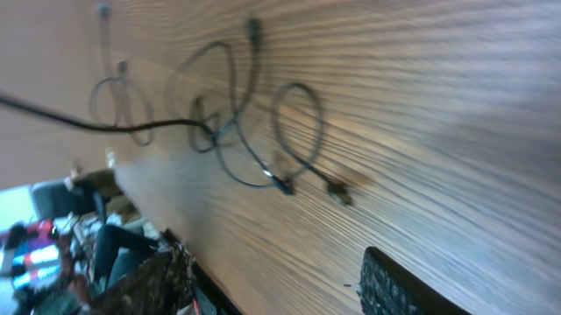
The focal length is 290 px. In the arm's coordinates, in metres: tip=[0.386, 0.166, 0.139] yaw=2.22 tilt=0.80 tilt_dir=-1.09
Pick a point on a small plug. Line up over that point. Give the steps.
Small plug: at (337, 192)
Where the gripper would land: (433, 162)
Gap right in the picture ≈ -0.075 m
Gap up in the picture ≈ -0.047 m
Picture right, in the arm's axes = (cos(yaw), sin(yaw)) = (cos(2.22), sin(2.22)) = (-0.605, 0.797)
Picture up, in the arm's axes = (-sin(yaw), cos(yaw)) = (-0.797, -0.605)
Move = gap right × picture right + gap up × picture up = -0.075 × (-0.605, 0.797) + (-0.047) × (-0.797, -0.605) = (0.083, -0.031) m
New position = tip + move = (0.386, 0.166) + (0.083, -0.031) = (0.469, 0.135) m
Length of the move = √(0.083² + (-0.031)²) = 0.089 m
Lined up already (within 0.02 m)? 0.089 ≥ 0.02, so no
